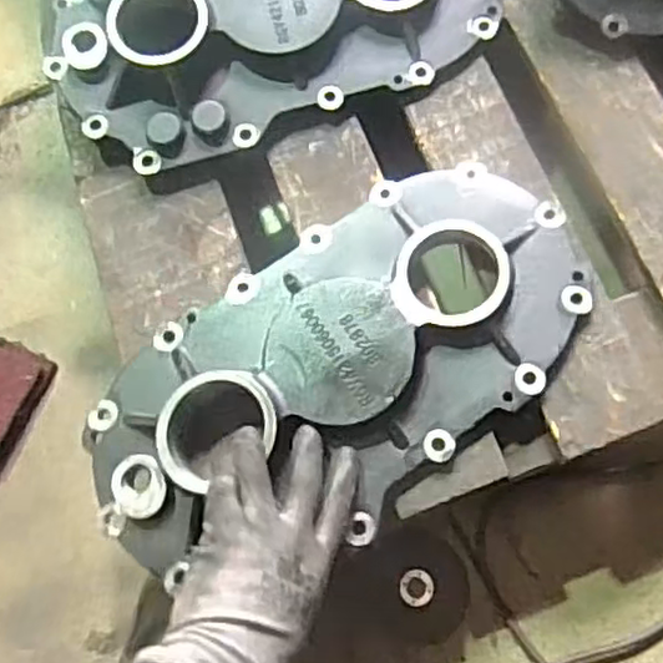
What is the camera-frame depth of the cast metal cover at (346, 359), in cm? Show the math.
Edges: (112, 537), (568, 226)
True size across the line of sight ≈ 41.9 cm
Apparent size = √((568 - 112)² + (537 - 226)²) = 552 px
Focal length ≈ 810 px
Distance from the camera = focal length · true size / apparent size = 810 · 41.9 / 552 = 61.5 cm
